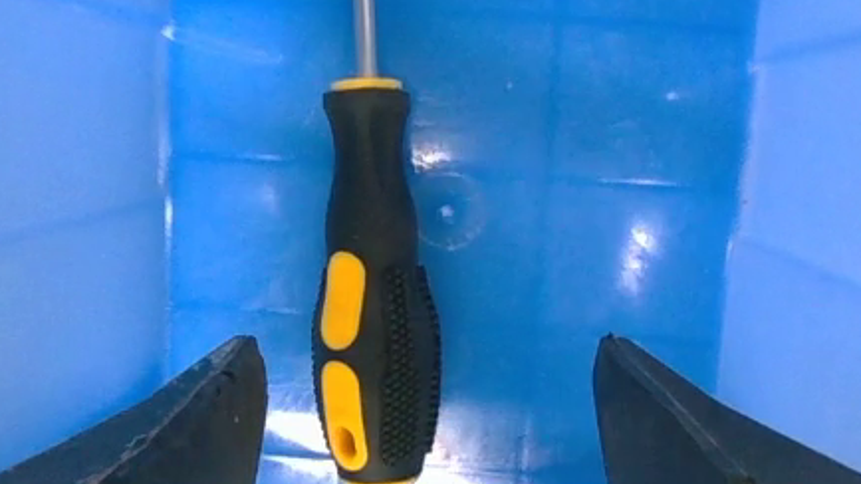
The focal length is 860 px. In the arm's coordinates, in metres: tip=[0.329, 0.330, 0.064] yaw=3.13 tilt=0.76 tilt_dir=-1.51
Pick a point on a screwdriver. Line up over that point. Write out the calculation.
Screwdriver: pixel (377, 314)
Going straight down, the gripper lands at: (443, 320)
Gap right in the image ≈ -0.012 m
Gap up in the image ≈ 0.003 m
Image right, in the arm's axes = (cos(yaw), sin(yaw)) = (cos(3.13), sin(3.13)) = (-1.000, 0.012)
Image up, in the arm's axes = (-sin(yaw), cos(yaw)) = (-0.012, -1.000)
Move = gap right × image right + gap up × image up = -0.012 × (-1.000, 0.012) + 0.003 × (-0.012, -1.000) = (0.012, -0.003) m
Goal = tip + move = (0.329, 0.330) + (0.012, -0.003) = (0.341, 0.327) m
Length of the move = √(0.012² + (-0.003)²) = 0.012 m
Lined up before the move (within 0.02 m)? 0.012 < 0.02, so yes
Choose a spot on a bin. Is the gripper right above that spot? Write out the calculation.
Bin: pixel (826, 20)
Going straight down, the gripper lands at: (443, 320)
Gap right in the image ≈ 0.068 m
Gap up in the image ≈ 0.058 m
Image right, in the arm's axes = (cos(yaw), sin(yaw)) = (cos(3.13), sin(3.13)) = (-1.000, 0.012)
Image up, in the arm's axes = (-sin(yaw), cos(yaw)) = (-0.012, -1.000)
Move = gap right × image right + gap up × image up = 0.068 × (-1.000, 0.012) + 0.058 × (-0.012, -1.000) = (-0.069, -0.057) m
Goal = tip + move = (0.329, 0.330) + (-0.069, -0.057) = (0.260, 0.273) m
Length of the move = √((-0.069)² + (-0.057)²) = 0.089 m
Lined up (within 0.02 m)? 0.089 ≥ 0.02, so no
